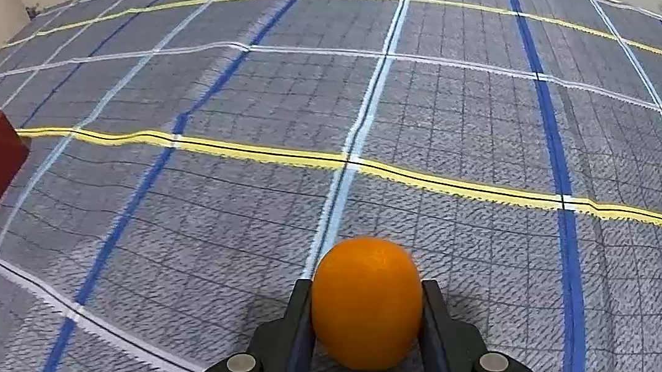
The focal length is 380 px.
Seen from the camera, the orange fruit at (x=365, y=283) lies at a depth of 98 millimeters.
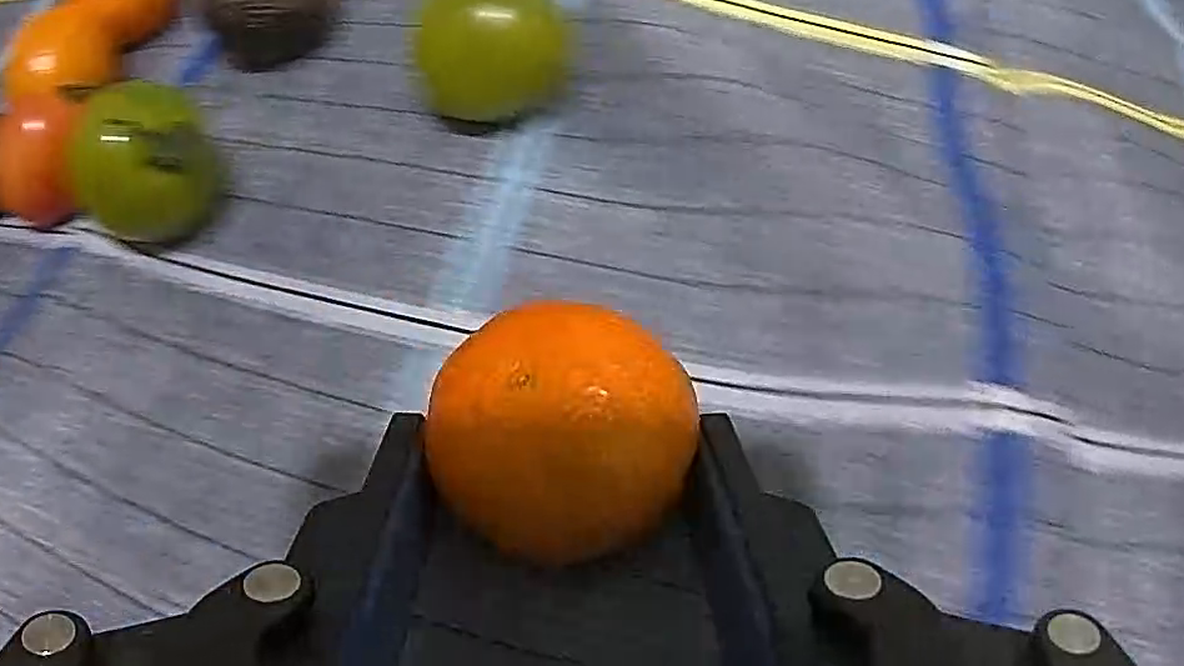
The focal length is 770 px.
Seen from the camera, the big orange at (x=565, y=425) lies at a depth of 96 millimeters.
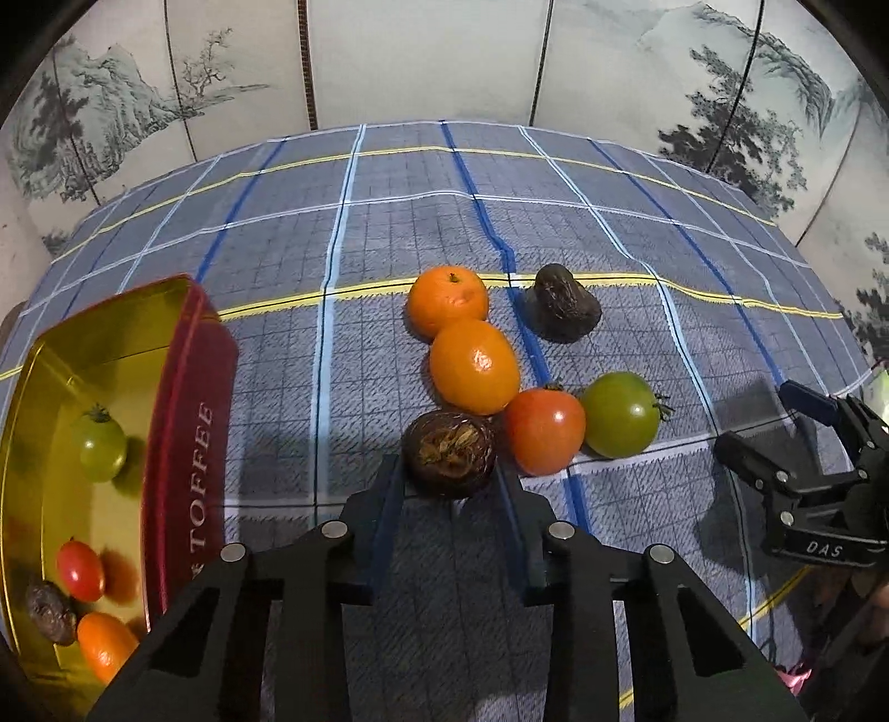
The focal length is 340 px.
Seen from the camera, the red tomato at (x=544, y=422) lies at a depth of 113 millimeters.
